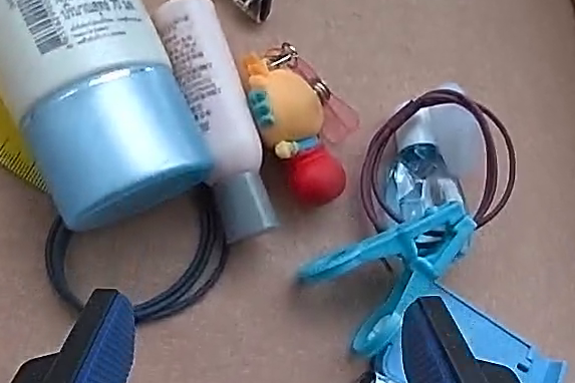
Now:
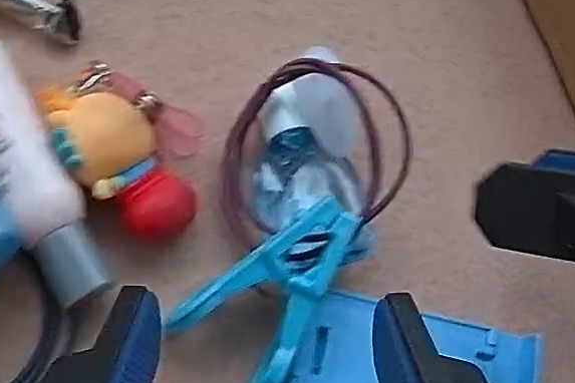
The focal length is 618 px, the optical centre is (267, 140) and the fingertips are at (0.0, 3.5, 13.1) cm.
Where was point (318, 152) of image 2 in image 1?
[441, 167]
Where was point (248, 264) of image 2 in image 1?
[386, 239]
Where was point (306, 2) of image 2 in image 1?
[439, 48]
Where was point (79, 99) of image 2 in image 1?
[274, 70]
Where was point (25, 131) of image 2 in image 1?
[229, 84]
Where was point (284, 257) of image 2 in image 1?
[415, 240]
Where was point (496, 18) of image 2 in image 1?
out of view
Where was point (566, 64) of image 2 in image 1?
out of view
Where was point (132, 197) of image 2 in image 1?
[303, 162]
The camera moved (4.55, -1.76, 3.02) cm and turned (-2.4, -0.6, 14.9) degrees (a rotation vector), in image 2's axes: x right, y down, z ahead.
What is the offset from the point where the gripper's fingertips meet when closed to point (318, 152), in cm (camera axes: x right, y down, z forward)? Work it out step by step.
In image 1: (441, 167)
Lens distortion: small
Without the rotation = (441, 167) rotated by (2.4, 0.6, -14.9) degrees = (446, 95)
Shift in x = 446 - 318 = 128 px
Pixels from centre = 446 - 267 = 179 px
Depth = (focal length * move right - pixels from centre * move ahead) / shift = (618 * 4.55 - 179 * 3.02) / 128 = (2811.9 - 540.58) / 128 = 2271.32 / 128 = 17.7 cm
Right of the camera = (x - centre x) * depth / focal length = (318 - 267) * 17.7 / 618 = 1.5 cm
Down from the camera = (y - centre y) * depth / focal length = (152 - 140) * 17.7 / 618 = 0.3 cm
Offset = (right, down, depth) - fingertips = (1.5, 0.3, 17.7) - (0.0, 3.5, 13.1) = (1.5, -3.2, 4.6) cm
Between the fingers? no
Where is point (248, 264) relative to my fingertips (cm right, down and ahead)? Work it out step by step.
In image 1: (386, 239)
Lens distortion: small
Without the rotation = (386, 239) rotated by (2.4, 0.6, -14.9) degrees = (410, 179)
Shift in x = 410 - 248 = 162 px
Pixels from centre = 410 - 267 = 143 px
Depth = (focal length * move right - pixels from centre * move ahead) / shift = (618 * 4.55 - 143 * 3.02) / 162 = (2811.9 - 431.86) / 162 = 2380.04 / 162 = 14.7 cm
Right of the camera = (x - centre x) * depth / focal length = (248 - 267) * 14.7 / 618 = -0.5 cm
Down from the camera = (y - centre y) * depth / focal length = (264 - 140) * 14.7 / 618 = 2.9 cm
Offset = (right, down, depth) - fingertips = (-0.5, 2.9, 14.7) - (0.0, 3.5, 13.1) = (-0.5, -0.6, 1.6) cm
Between the fingers? no
